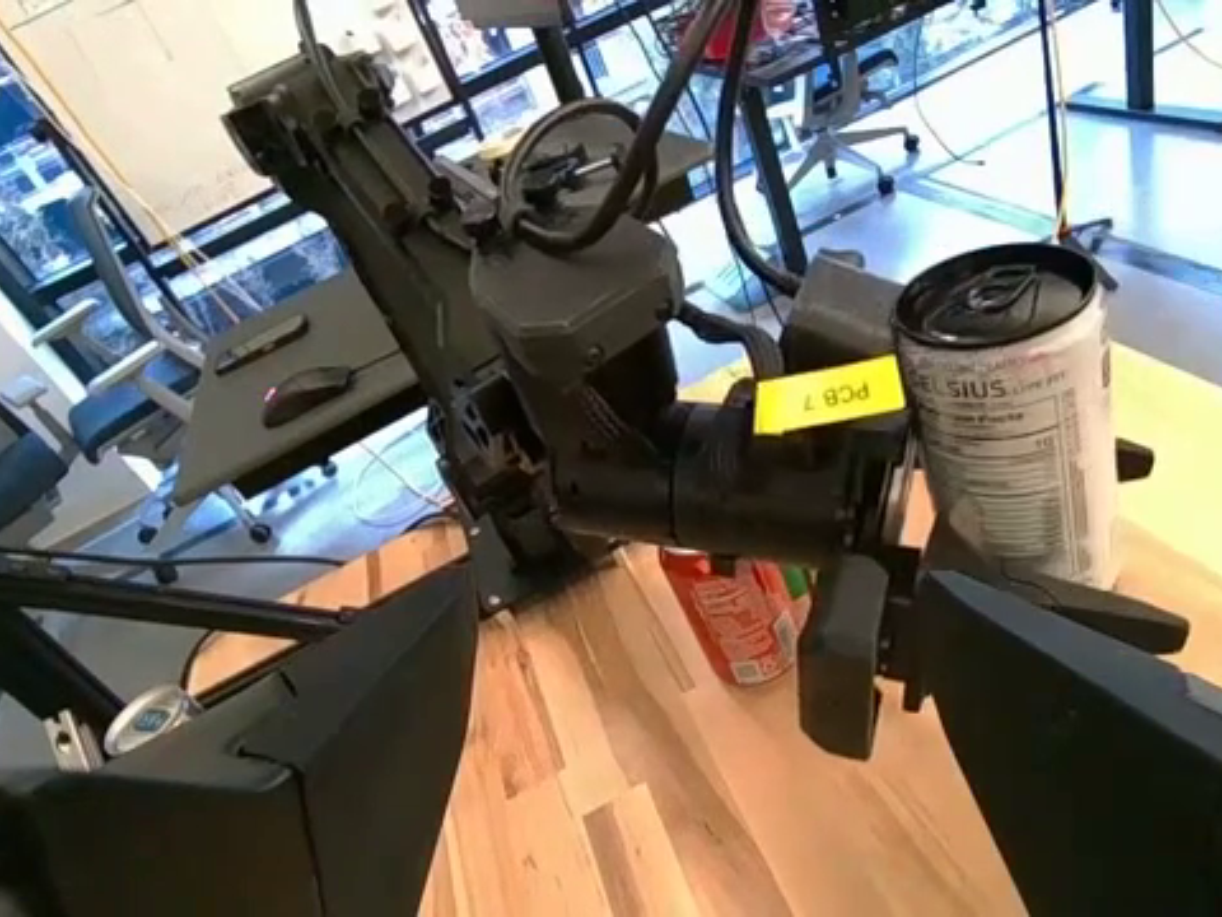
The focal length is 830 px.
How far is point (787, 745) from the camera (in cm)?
49.5
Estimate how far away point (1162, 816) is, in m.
0.065
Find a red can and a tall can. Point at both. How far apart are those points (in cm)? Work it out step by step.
Red can: at (739, 607), depth ≈ 49.1 cm
Tall can: at (999, 314), depth ≈ 21.2 cm
Difference in the image plane ≈ 13.0 cm
Depth difference = 49.1 - 21.2 = 27.9 cm
Straight-line distance = √(difference in the image plane² + depth difference²) = √(13.0² + 27.9²) = 30.8 cm
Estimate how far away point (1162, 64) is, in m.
3.161
